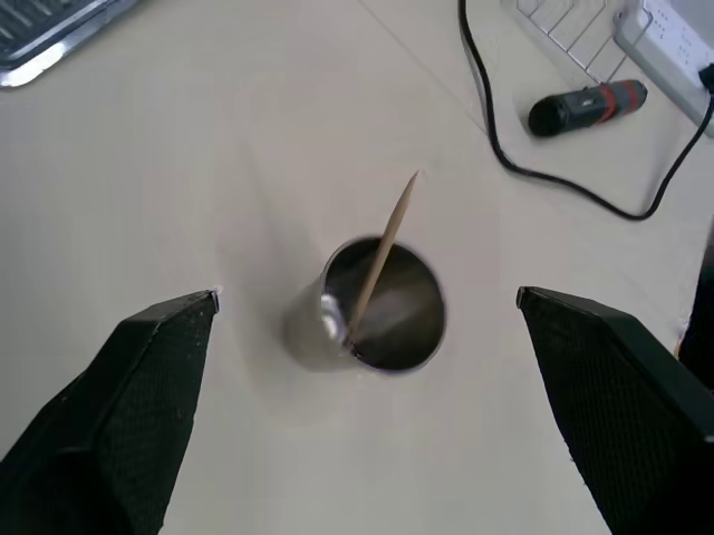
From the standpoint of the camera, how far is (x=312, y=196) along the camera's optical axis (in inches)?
11.63

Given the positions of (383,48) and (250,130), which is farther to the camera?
(383,48)

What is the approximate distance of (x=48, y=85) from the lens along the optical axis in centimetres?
24.6

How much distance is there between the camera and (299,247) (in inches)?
10.99

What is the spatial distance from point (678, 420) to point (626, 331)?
1.7cm

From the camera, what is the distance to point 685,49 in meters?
0.516

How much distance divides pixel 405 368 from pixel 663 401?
0.452ft

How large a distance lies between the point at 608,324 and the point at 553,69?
1.500ft

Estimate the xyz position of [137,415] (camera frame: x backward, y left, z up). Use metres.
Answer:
(-0.064, 0.031, -0.022)

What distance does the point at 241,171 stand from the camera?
28.0 centimetres

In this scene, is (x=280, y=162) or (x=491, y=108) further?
(x=491, y=108)

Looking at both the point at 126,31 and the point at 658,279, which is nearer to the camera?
the point at 126,31

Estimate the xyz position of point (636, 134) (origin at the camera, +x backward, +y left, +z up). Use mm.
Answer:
(-467, -308, 142)

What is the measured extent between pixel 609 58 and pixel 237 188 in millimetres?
456

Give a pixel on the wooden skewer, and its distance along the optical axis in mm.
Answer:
[385,251], 200 mm

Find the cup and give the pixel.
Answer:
(375, 307)

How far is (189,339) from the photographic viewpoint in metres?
0.086

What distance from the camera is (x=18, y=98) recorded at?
9.37 inches

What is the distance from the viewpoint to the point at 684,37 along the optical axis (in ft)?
1.713
